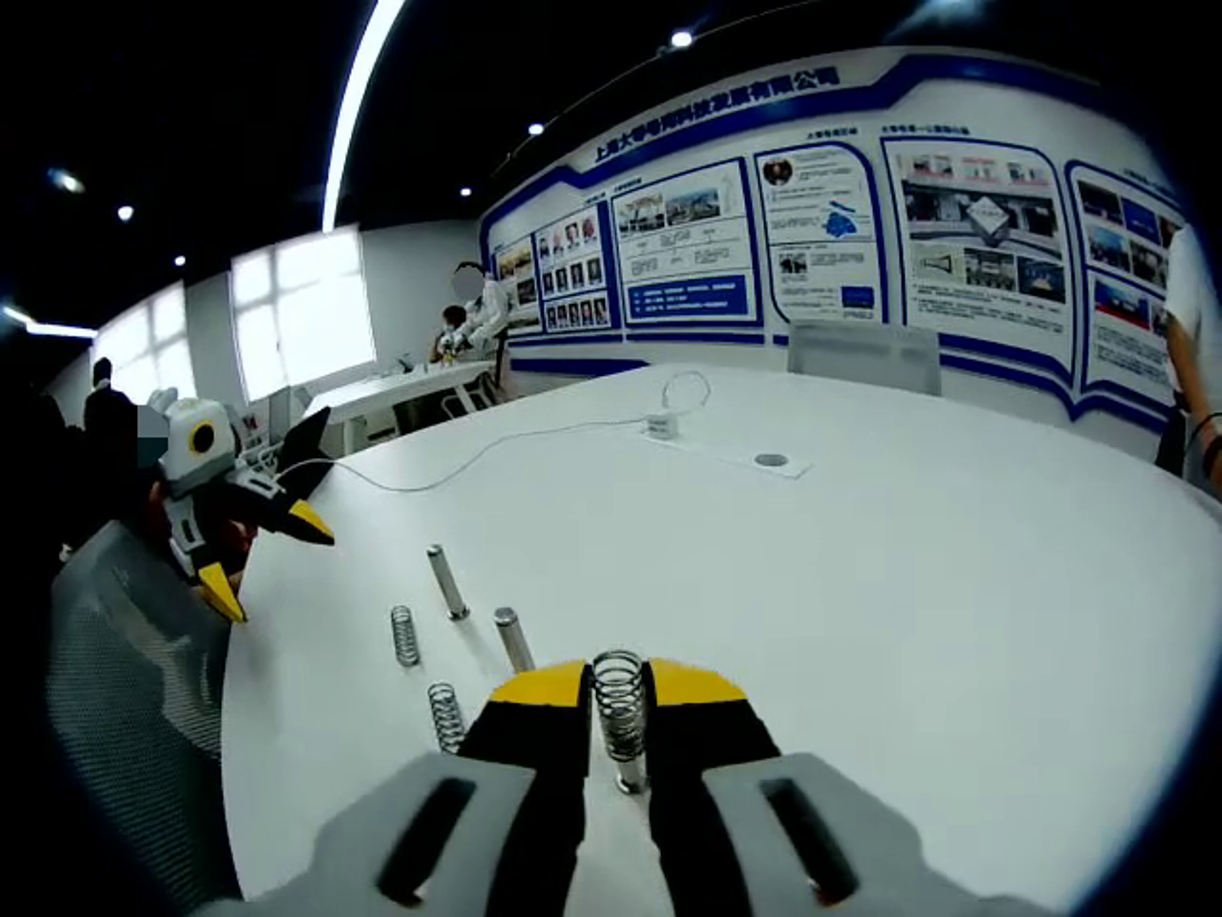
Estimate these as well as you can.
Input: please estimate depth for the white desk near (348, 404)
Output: 1.792 m
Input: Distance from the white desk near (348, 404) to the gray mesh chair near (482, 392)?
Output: 0.920 m
